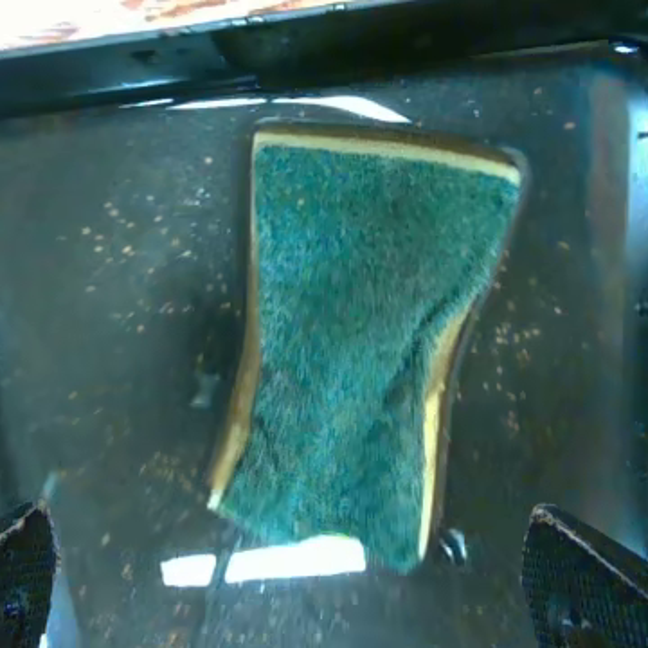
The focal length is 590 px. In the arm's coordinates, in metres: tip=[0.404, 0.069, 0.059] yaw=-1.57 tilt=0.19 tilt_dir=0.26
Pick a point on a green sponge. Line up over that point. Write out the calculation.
Green sponge: pixel (366, 342)
Going straight down, the gripper lands at: (295, 435)
Offset right in the picture ≈ 0.015 m
Offset up in the picture ≈ 0.022 m
Picture right, in the arm's axes = (cos(yaw), sin(yaw)) = (cos(-1.57), sin(-1.57)) = (0.001, -1.000)
Picture up, in the arm's axes = (-sin(yaw), cos(yaw)) = (1.000, 0.001)
Move = offset right × picture right + offset up × picture up = 0.015 × (0.001, -1.000) + 0.022 × (1.000, 0.001) = (0.022, -0.015) m
Target = tip + move = (0.404, 0.069) + (0.022, -0.015) = (0.426, 0.054) m
Length of the move = √(0.022² + (-0.015)²) = 0.027 m
Lined up before moving (within 0.02 m)? 0.027 ≥ 0.02, so no
